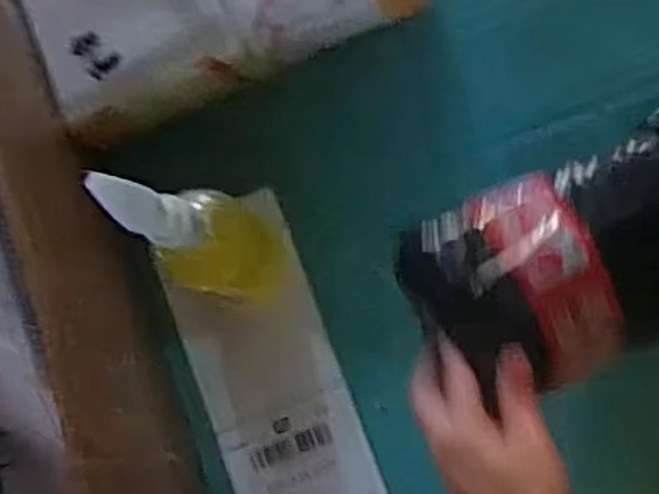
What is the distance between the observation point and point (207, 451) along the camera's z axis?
56.4 centimetres

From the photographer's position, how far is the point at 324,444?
546mm

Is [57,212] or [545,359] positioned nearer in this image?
[545,359]

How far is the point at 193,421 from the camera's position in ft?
1.863

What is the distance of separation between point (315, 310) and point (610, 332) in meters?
0.223

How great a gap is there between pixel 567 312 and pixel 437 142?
0.638ft

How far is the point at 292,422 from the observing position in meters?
0.552

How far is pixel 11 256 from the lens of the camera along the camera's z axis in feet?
1.545

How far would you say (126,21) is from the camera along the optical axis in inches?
22.62

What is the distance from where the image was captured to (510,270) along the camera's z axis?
405 millimetres

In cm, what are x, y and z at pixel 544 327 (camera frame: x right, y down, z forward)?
(11.1, 4.2, 40.0)

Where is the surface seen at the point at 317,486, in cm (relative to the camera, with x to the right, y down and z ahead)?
(-0.6, 16.4, 53.8)

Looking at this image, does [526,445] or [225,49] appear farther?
[225,49]

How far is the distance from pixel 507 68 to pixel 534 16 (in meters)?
0.039

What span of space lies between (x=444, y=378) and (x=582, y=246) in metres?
0.100

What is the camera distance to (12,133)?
0.508m

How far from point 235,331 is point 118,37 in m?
0.204

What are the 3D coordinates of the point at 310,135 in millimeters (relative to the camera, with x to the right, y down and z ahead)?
(-8, -73, 574)

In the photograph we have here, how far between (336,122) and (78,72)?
168mm

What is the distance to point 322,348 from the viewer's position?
559mm

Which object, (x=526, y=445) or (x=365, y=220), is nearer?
(x=526, y=445)
